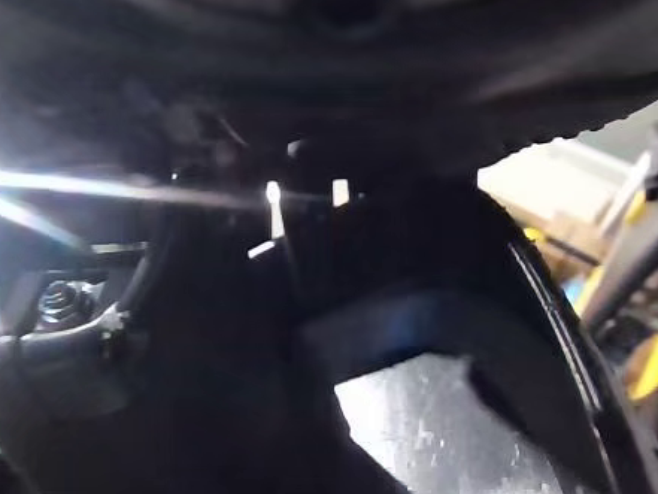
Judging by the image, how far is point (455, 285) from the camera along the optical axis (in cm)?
10.8

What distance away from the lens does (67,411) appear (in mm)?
65

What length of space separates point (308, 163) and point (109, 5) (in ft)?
0.13

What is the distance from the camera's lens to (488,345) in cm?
11.2

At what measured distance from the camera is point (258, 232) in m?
0.09

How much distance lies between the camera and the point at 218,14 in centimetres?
5.7

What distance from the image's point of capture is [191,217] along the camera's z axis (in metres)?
0.07

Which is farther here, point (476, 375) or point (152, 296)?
point (476, 375)

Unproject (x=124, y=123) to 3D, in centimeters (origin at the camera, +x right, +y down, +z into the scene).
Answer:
(-3.3, -2.0, 7.0)

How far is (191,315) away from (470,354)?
71 millimetres

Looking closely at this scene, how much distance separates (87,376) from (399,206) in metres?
0.07

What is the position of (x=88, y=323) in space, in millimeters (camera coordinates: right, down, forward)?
(-34, 11, 62)

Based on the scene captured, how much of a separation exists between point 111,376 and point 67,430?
14 millimetres

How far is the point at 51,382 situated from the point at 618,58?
0.10m

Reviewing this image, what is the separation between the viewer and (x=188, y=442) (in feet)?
0.26

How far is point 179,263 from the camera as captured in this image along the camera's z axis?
2.80 inches

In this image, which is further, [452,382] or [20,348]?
[452,382]

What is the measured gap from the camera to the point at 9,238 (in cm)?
7.1

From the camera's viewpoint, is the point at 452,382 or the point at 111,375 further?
the point at 452,382

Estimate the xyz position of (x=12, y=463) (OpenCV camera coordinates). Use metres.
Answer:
(-0.054, 0.037, 0.073)
